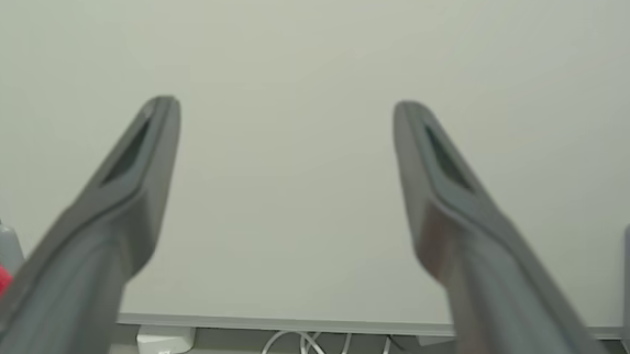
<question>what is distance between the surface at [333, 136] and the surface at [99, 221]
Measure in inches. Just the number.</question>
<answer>26.1</answer>
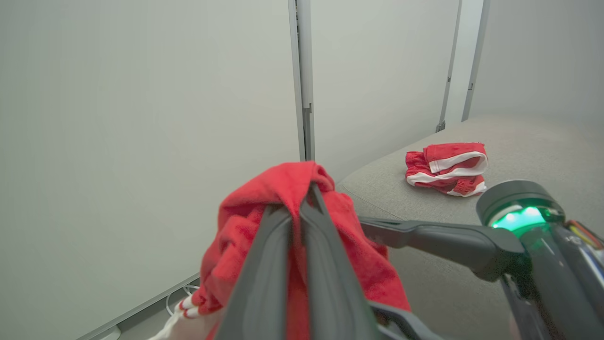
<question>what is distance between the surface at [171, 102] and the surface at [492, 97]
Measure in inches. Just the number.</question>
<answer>56.7</answer>
